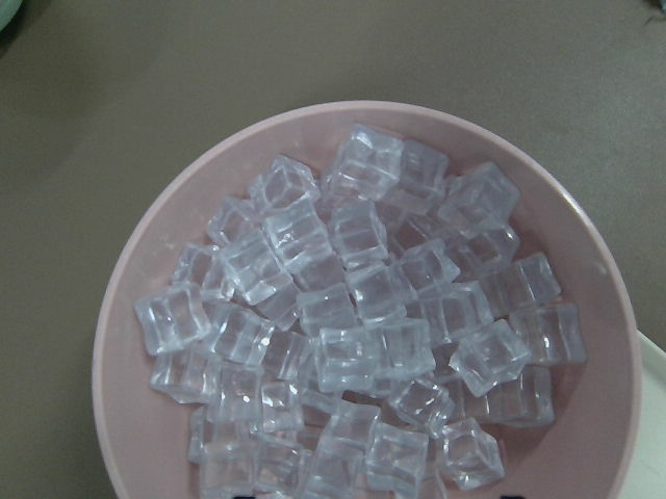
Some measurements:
Prompt: Would you say the spot at (137, 181) sits under 20 cm away from the camera?
Response: no

Prompt: What's nearer the camera in this picture, the spot at (335, 73) or the spot at (570, 299)?
Response: It looks like the spot at (570, 299) is nearer.

Prompt: Depth order question: does the spot at (246, 122) come after the spot at (149, 442) going away from the camera?
Response: yes

Prompt: From where this photo was taken, how far away is the spot at (240, 455)? Measure in centimetres.
Response: Somewhere near 20.8 cm.

Prompt: Not the pixel distance, the real one: how far is the spot at (246, 122) from the spot at (149, 442)? Measure in centimetres.
Response: ~18.8 cm

Prompt: How far away from the viewer does the spot at (405, 368) sit? Measure in centimetres.
Response: Depth: 21.4 cm.

Prompt: what is distance between the spot at (570, 299) and the spot at (405, 368)
Measure in centimetres.
Response: ~7.6 cm

